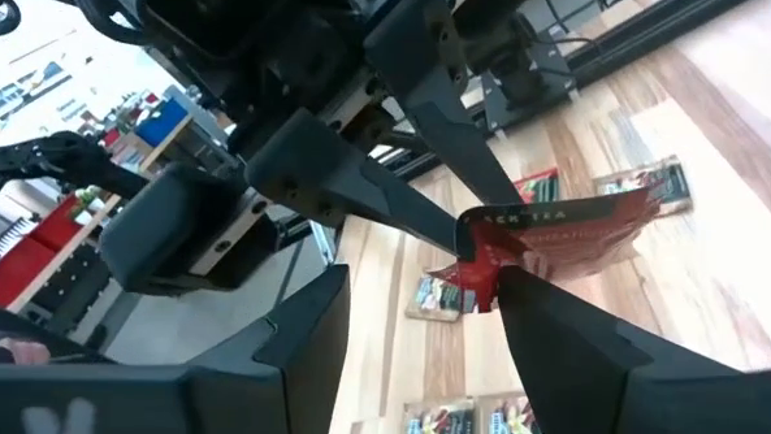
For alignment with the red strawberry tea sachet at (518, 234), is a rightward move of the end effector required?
yes
